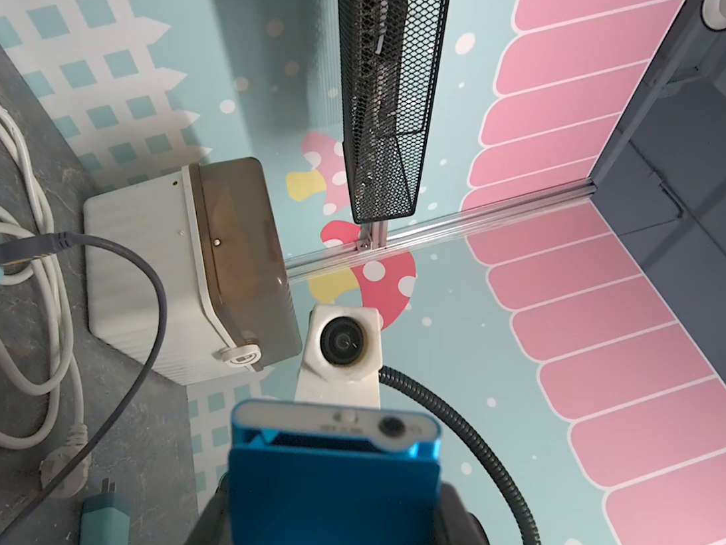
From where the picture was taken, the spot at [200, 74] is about 55.0 centimetres away.
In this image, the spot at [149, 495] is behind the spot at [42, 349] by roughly 15.1 centimetres.
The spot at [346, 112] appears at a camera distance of 56.5 centimetres.
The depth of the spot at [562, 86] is 79.9 centimetres.
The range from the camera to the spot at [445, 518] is 8.6 centimetres.
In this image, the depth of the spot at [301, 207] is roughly 81.2 centimetres.
